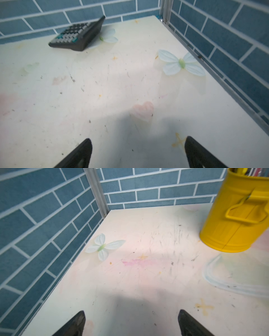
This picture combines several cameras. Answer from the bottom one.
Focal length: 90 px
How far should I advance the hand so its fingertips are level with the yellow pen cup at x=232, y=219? Around 96 millimetres
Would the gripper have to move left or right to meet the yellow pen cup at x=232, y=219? Right
